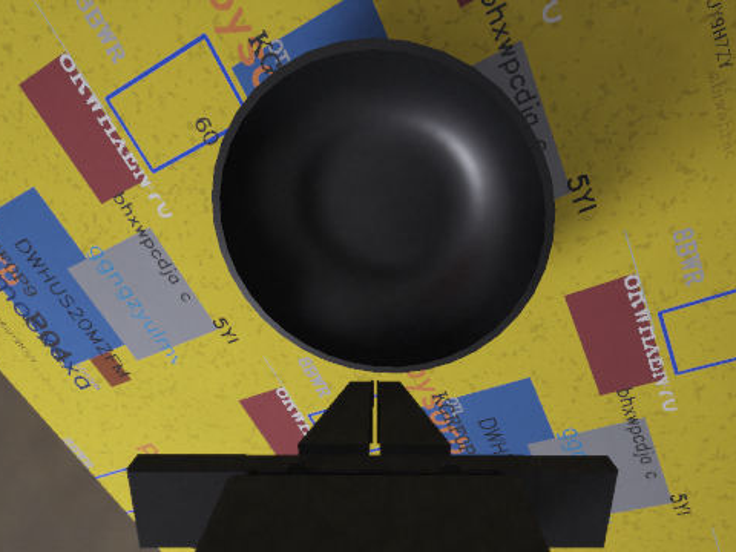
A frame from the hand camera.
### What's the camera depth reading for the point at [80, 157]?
20.4 cm

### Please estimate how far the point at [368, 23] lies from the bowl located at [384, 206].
6.6 cm

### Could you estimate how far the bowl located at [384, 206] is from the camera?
18.4 cm

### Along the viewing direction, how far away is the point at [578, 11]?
14.8 cm

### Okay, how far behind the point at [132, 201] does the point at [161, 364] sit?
3.8 cm

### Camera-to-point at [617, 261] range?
18.0 cm

